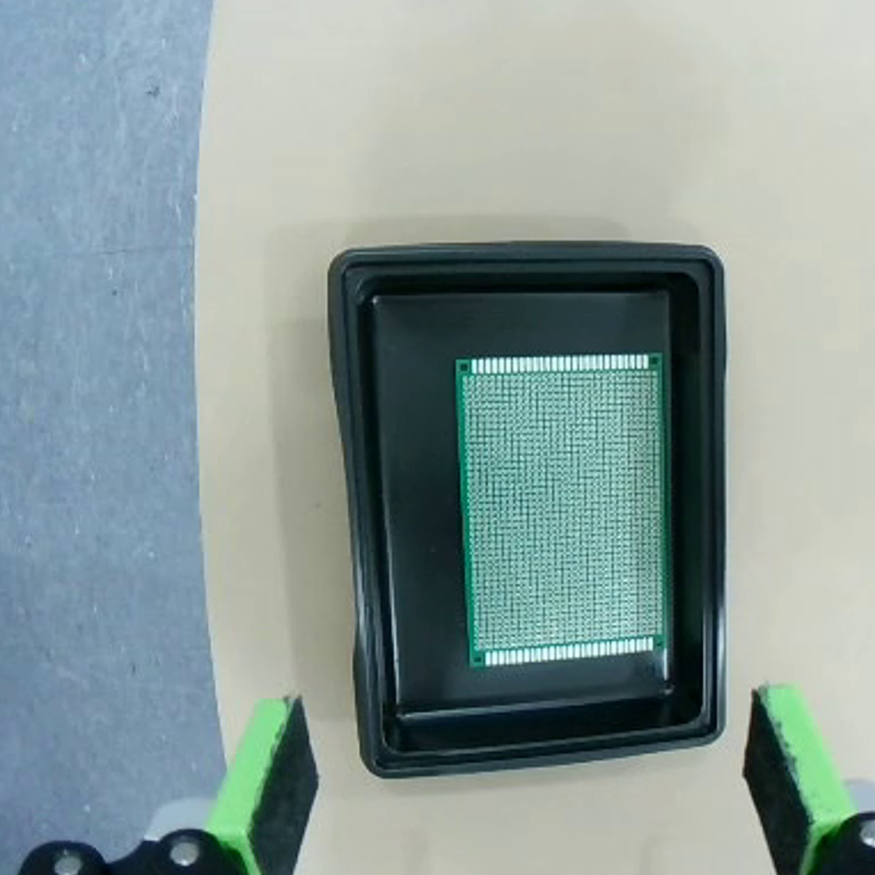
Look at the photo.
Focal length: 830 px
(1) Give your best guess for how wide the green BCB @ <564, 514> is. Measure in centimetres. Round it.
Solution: 8
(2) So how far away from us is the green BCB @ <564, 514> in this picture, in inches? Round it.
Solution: 12
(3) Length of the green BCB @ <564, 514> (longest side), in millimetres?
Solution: 119
